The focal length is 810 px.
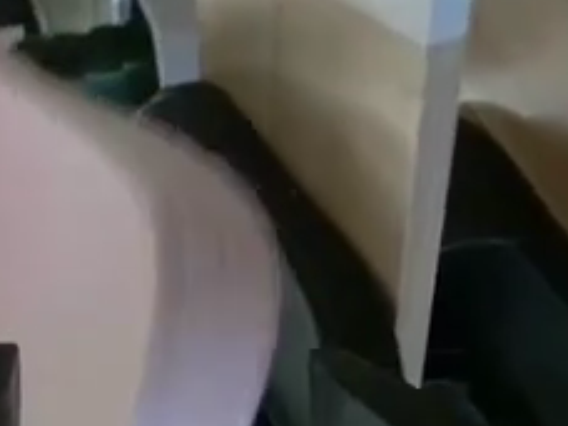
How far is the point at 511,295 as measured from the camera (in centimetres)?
42.3

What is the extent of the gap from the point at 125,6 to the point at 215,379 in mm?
472

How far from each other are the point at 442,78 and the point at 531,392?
24.2 cm

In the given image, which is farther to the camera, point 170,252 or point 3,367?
point 170,252

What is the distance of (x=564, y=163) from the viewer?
16.57 inches

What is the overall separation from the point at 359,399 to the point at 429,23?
5.99 inches

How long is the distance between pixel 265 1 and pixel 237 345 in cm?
21.0

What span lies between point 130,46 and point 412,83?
0.356m

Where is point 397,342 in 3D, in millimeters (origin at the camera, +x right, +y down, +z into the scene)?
(34, 41, 268)

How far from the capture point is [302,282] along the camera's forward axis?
0.279 meters

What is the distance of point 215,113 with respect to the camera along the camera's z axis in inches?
14.40

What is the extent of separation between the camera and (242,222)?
0.480 feet

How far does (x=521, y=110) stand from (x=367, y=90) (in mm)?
204

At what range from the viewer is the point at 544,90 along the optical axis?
424mm

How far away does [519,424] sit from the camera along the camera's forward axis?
1.433 feet

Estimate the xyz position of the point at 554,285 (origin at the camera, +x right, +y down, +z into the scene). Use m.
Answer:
(0.119, 0.033, 0.399)

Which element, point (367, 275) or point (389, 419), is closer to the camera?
point (389, 419)

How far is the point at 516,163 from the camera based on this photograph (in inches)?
17.85

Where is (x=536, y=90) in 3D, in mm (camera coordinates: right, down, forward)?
(118, -59, 429)

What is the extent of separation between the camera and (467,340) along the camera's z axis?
0.466m

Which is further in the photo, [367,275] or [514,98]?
[514,98]

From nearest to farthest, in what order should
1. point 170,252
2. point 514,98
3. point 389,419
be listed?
point 389,419 < point 170,252 < point 514,98

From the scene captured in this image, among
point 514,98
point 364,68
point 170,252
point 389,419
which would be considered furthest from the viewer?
point 514,98
